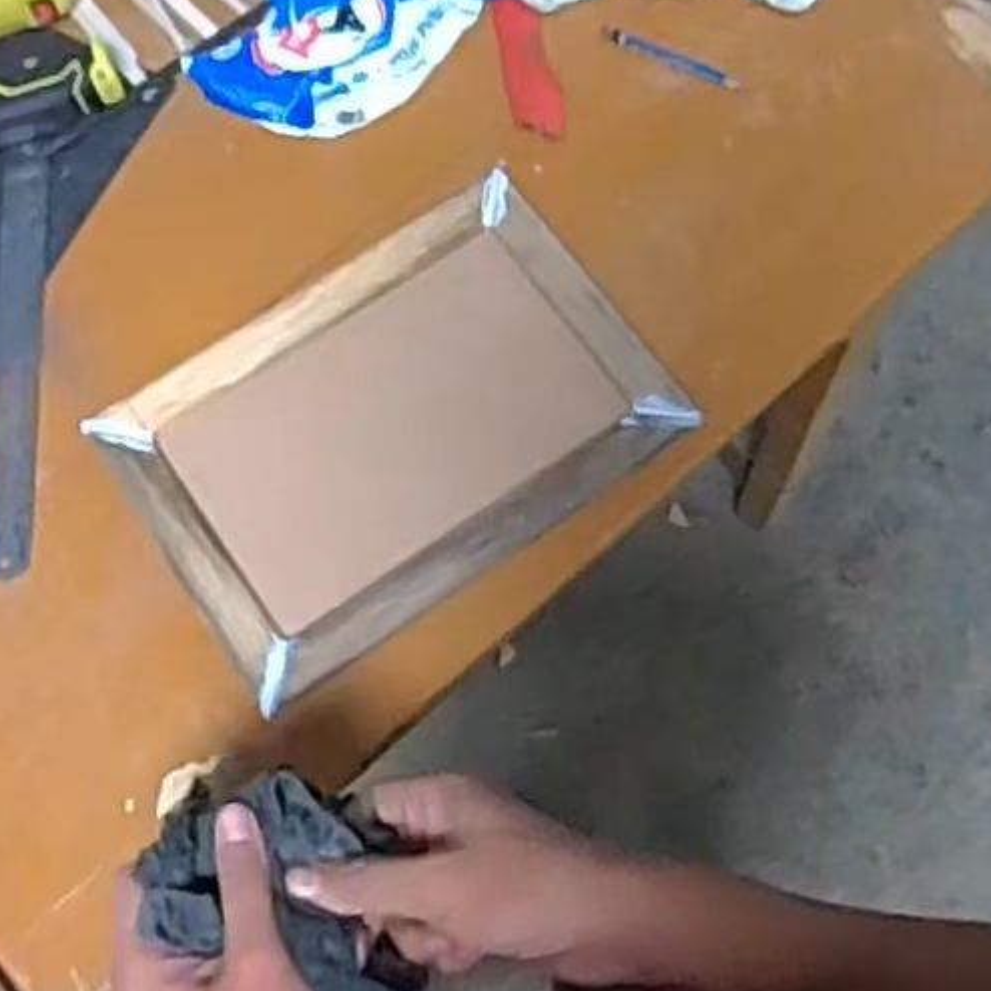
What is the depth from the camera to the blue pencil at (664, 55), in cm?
88.4
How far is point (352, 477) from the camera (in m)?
0.80
